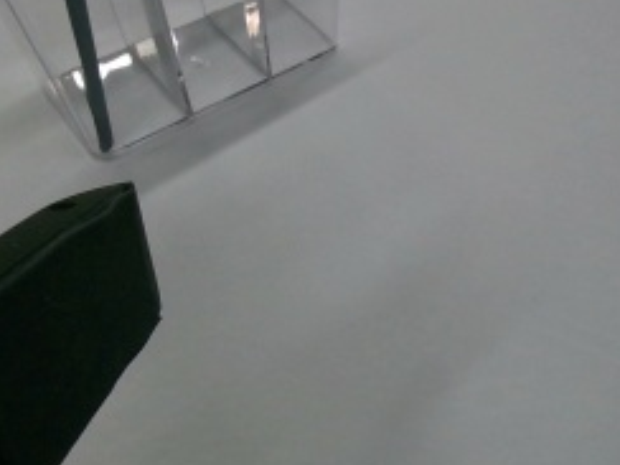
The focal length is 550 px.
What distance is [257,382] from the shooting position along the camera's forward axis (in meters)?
0.19

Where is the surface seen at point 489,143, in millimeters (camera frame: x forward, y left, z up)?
(245, -82, 41)

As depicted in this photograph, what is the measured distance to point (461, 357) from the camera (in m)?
0.19

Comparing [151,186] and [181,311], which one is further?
[151,186]

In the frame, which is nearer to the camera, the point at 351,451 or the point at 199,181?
the point at 351,451

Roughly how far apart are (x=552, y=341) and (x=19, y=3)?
0.679 feet

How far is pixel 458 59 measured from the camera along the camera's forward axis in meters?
0.28

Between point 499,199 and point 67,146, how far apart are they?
18.4 cm

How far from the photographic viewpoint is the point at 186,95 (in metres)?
0.24

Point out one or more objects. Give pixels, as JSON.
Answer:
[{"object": "clear divided box", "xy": [174, 47]}]

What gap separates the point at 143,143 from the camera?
250 mm

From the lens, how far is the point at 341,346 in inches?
7.67

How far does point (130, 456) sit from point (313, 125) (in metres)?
0.15

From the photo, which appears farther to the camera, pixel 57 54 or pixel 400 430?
pixel 57 54

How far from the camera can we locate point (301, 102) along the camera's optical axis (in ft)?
0.86

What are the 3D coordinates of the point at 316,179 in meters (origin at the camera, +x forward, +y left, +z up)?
(0.237, -0.004, 0.022)

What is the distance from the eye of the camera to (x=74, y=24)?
0.19 meters

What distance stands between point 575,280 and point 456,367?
63 mm
